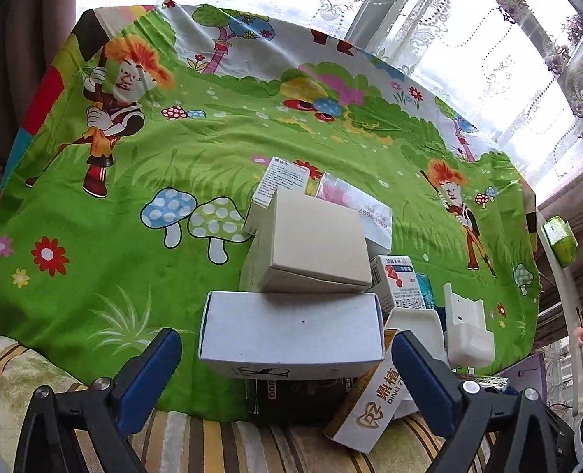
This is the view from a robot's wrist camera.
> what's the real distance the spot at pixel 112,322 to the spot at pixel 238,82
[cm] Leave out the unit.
39.5
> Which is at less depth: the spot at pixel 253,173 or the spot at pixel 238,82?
spot at pixel 253,173
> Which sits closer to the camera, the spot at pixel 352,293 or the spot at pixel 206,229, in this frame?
spot at pixel 352,293
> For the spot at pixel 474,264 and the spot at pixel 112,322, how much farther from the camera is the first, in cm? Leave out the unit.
20.8
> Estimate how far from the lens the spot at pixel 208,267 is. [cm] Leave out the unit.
19.4
